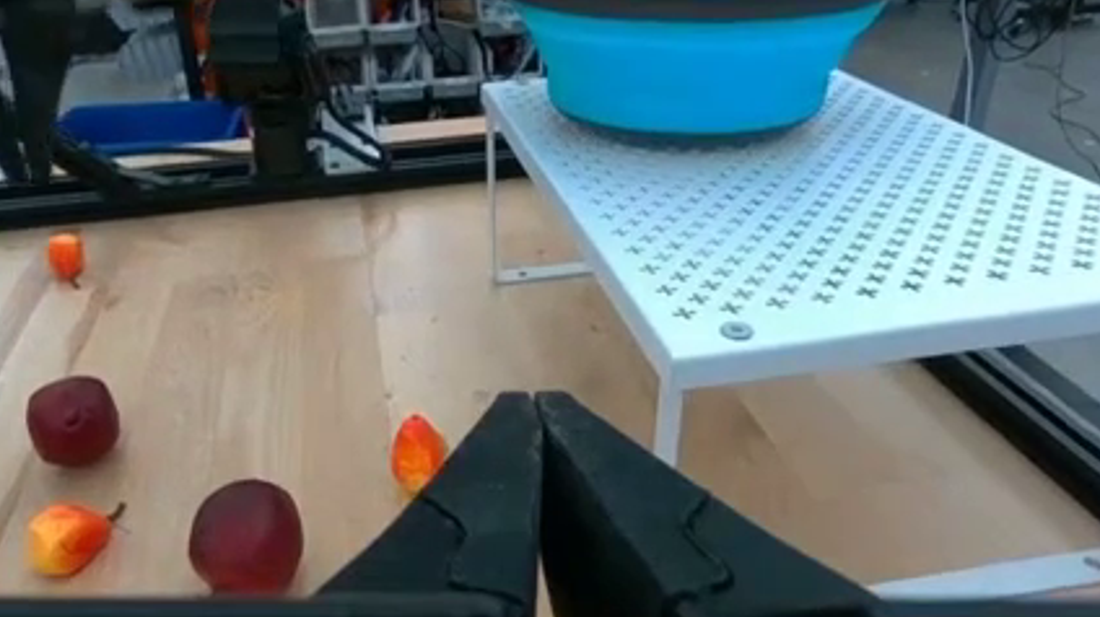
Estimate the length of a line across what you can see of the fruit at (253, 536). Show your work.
Physical size ≈ 4.5 cm
Edge pixels: (190, 536), (302, 536)
Apparent size = 302 - 190 = 112 px
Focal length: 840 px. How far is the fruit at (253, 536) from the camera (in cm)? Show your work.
Depth = focal length * physical size / apparent size = 840 * 4.5 / 112 = 33.8 cm
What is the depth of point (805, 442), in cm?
42.3
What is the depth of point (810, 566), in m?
0.062
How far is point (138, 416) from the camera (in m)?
0.472
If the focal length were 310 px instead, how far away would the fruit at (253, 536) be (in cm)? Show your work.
Depth = focal length * physical size / apparent size = 310 * 4.5 / 112 = 12.5 cm
